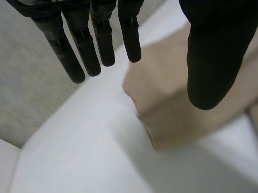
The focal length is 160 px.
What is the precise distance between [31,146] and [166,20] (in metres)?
0.68

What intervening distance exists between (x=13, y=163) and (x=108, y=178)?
43.1cm

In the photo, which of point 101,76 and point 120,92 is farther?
point 101,76

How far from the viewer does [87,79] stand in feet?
2.17

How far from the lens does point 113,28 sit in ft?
2.17

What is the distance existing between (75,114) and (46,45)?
27.7 cm

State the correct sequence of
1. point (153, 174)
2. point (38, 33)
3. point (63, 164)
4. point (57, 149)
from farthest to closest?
point (38, 33)
point (57, 149)
point (63, 164)
point (153, 174)

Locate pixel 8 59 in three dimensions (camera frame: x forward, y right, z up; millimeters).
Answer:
(535, -413, 131)

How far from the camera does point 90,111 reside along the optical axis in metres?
0.50

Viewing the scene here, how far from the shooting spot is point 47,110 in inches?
24.87

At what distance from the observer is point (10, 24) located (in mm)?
513

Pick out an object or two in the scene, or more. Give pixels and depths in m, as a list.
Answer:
- white tabletop (81,157): 0.375 m

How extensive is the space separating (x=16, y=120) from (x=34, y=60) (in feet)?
0.79

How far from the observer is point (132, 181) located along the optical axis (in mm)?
263

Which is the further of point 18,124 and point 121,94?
point 18,124

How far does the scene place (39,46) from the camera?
1.847ft

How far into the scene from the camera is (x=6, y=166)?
0.50 metres

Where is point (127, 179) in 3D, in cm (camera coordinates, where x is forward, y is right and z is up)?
(26.8, -0.2, -13.9)
